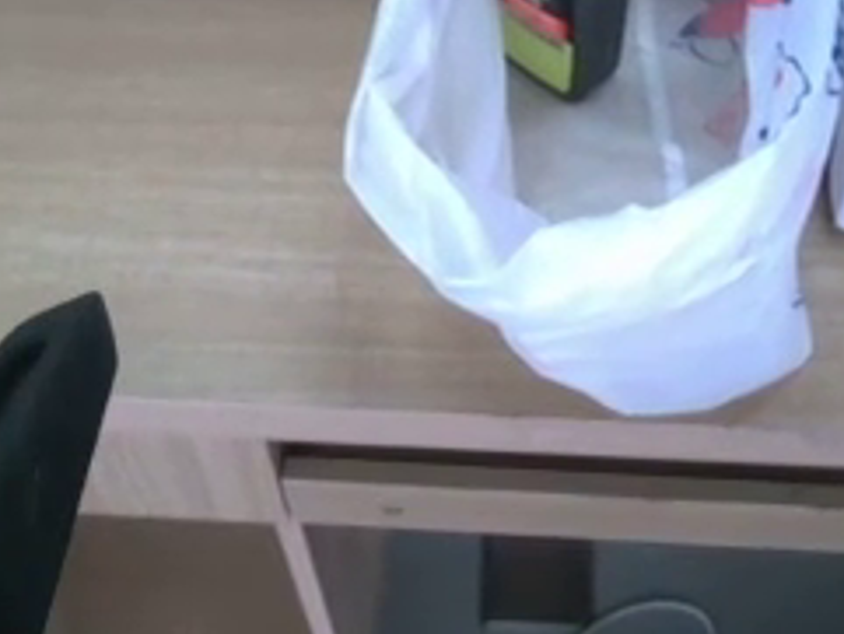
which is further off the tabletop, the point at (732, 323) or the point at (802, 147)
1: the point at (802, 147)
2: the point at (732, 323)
1
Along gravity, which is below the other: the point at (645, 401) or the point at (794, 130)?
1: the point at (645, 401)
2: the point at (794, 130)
1
